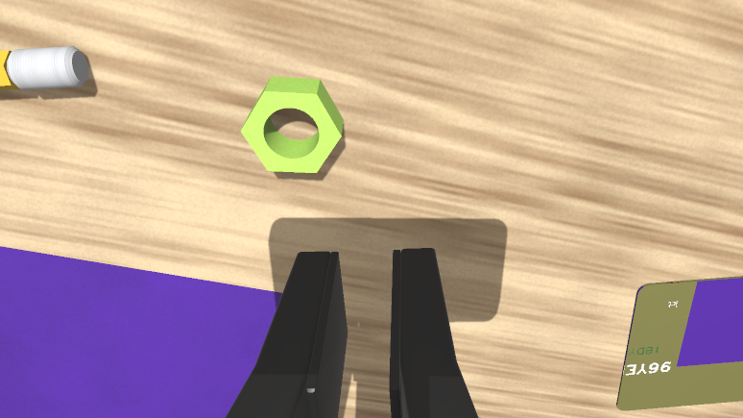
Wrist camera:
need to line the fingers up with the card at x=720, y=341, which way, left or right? Right, judging by the image.
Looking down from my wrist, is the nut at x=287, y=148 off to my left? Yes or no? yes
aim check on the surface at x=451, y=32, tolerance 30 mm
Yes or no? no
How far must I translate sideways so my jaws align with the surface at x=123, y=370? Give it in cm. 7.8 cm left, roughly.
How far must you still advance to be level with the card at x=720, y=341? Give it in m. 0.040 m ahead.
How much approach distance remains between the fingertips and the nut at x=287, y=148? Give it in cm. About 2.9 cm, forward only.
